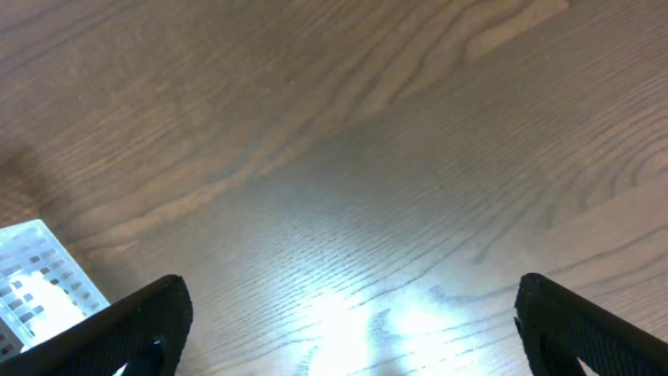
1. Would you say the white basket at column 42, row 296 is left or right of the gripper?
Left.
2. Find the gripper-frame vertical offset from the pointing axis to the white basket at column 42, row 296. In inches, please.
Down: 6.5 in.
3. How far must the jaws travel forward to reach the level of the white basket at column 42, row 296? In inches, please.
Approximately 6.9 in.
